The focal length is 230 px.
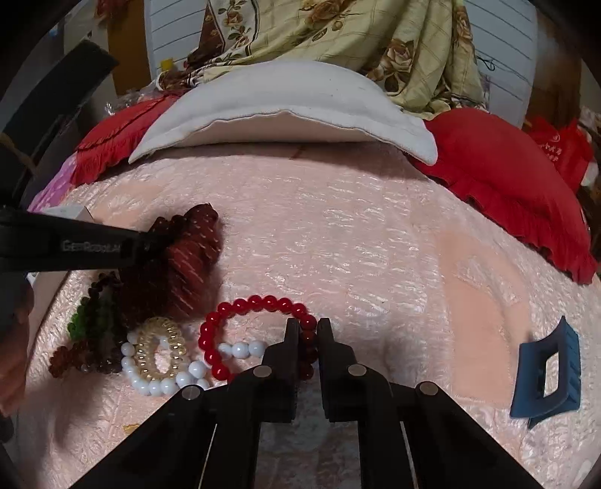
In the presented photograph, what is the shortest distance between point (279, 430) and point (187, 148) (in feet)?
1.23

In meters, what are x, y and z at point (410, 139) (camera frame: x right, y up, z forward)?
(0.103, 0.121, 0.179)

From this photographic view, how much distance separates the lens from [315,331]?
4.96 inches

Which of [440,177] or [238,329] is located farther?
[440,177]

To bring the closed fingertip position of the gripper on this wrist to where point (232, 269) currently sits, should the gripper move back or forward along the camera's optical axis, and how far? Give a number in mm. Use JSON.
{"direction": "forward", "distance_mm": 25}

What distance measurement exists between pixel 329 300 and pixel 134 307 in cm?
12.2

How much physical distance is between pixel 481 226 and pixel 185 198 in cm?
31.0

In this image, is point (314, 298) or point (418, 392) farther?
point (314, 298)

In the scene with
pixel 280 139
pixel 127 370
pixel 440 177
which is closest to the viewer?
pixel 127 370

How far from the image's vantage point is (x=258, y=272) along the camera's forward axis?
6.02 inches

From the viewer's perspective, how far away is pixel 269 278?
0.492ft

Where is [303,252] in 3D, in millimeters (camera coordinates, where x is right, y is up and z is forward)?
(1, 10, 163)

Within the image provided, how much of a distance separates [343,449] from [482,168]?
0.32 meters

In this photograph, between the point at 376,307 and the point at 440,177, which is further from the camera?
the point at 440,177

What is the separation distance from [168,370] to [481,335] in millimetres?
196

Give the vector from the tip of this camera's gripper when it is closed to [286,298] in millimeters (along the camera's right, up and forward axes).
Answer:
(-10, 18, 6)

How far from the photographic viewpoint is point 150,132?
254 mm

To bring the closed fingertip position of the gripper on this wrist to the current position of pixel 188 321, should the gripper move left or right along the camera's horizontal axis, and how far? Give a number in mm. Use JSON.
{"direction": "left", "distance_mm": 72}

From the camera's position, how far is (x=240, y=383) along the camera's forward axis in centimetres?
7.1

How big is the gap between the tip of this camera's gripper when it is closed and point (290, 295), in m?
0.02

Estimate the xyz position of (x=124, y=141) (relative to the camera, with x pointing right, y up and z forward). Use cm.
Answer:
(-30.0, 21.0, 25.9)

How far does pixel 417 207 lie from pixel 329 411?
7.75 inches

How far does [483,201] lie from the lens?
20.0 cm

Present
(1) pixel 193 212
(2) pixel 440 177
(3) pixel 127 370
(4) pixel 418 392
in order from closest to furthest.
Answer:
(4) pixel 418 392
(3) pixel 127 370
(1) pixel 193 212
(2) pixel 440 177

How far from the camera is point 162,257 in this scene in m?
0.12

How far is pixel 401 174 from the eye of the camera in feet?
0.76

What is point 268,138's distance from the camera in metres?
0.26
